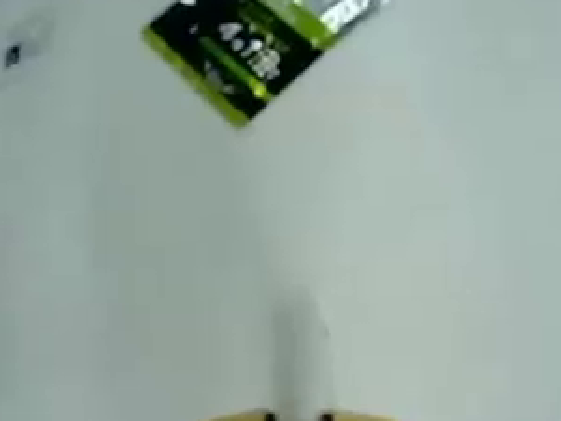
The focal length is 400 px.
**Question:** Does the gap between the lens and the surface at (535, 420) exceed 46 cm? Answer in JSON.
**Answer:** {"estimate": false}

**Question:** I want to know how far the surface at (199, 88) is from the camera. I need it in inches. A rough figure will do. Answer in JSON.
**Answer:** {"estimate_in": 10}

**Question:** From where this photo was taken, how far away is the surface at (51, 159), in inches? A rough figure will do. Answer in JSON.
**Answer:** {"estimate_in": 11}

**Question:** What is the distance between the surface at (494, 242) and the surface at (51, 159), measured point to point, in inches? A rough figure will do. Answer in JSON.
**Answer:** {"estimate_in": 13}

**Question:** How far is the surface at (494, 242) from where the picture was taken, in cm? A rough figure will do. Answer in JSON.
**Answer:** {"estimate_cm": 24}

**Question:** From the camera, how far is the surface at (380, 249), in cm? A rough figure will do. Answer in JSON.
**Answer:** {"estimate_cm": 25}

